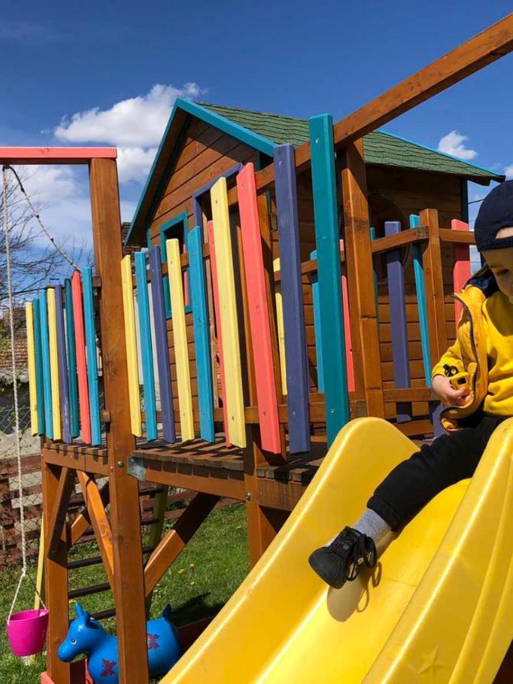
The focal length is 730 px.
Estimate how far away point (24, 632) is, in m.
4.469
